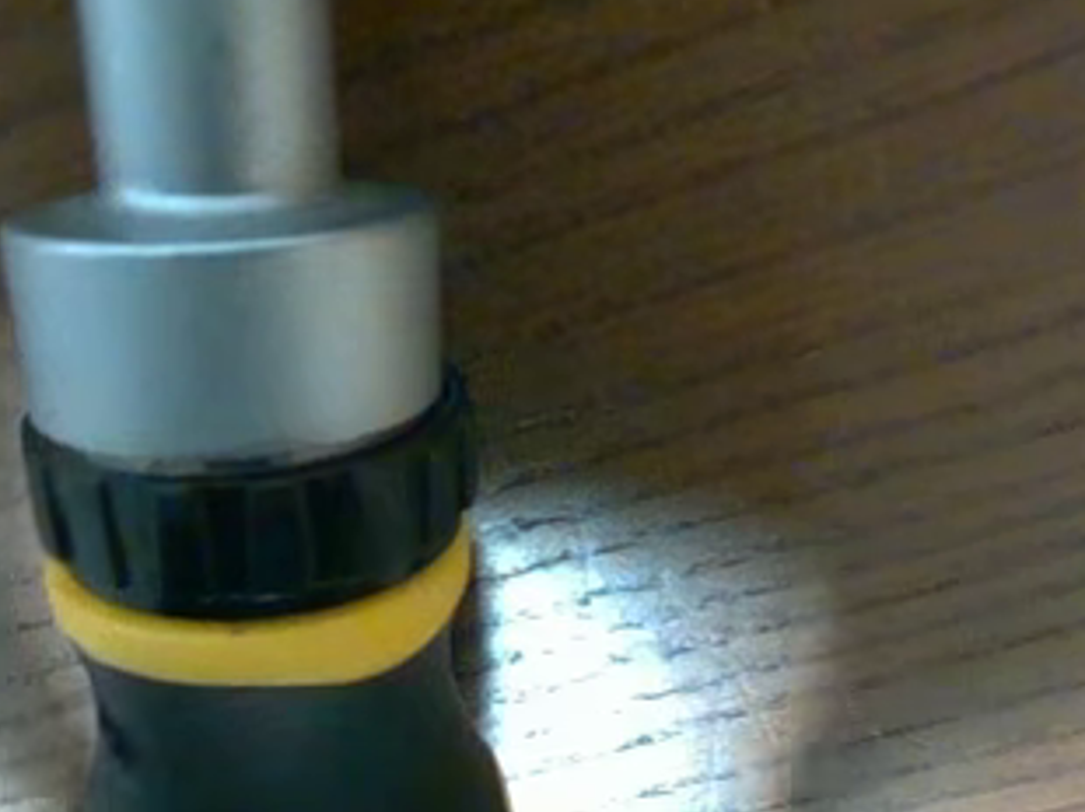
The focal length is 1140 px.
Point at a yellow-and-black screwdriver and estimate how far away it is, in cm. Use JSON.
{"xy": [250, 411], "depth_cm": 5.3}
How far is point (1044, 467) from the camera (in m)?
0.08
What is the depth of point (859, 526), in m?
0.08
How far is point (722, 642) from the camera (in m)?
0.09
